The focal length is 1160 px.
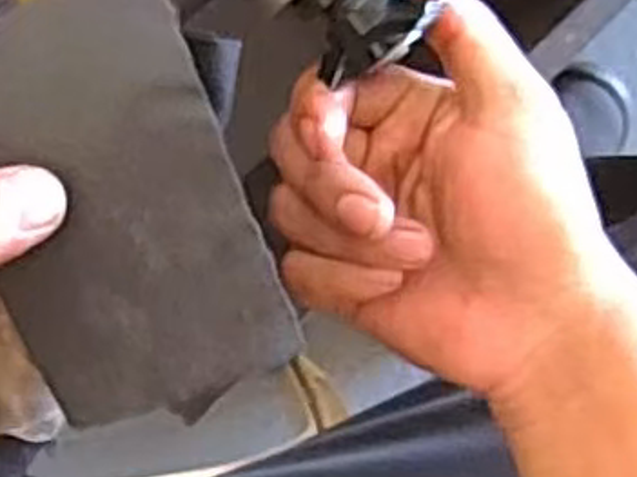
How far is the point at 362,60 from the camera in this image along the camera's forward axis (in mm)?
373

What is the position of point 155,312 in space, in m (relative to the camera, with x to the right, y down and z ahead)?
(-0.043, 0.020, 0.302)

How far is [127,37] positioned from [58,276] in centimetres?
6.6

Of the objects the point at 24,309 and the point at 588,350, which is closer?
the point at 24,309

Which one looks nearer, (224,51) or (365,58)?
(224,51)

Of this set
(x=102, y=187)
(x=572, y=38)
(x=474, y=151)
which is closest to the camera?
(x=102, y=187)

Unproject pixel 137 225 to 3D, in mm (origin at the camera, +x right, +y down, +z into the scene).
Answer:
(-47, -3, 295)

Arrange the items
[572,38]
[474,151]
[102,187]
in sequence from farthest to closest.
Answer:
1. [572,38]
2. [474,151]
3. [102,187]

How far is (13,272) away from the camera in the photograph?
303 mm

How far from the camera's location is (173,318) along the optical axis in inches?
11.89

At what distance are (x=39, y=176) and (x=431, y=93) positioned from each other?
156 mm

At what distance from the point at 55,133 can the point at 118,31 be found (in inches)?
1.20

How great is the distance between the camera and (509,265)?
36.5 cm

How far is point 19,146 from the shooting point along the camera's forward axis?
0.291 m

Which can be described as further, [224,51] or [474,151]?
[474,151]

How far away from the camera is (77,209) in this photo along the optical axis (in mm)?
295

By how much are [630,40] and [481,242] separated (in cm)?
73.5

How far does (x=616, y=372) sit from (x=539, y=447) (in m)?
0.036

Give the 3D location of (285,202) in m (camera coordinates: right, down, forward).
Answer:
(-0.011, -0.012, 0.387)

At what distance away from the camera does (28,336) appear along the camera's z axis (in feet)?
1.009

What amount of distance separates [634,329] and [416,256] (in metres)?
0.071

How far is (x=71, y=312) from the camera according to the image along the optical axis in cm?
30.4

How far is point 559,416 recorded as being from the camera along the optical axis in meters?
0.375
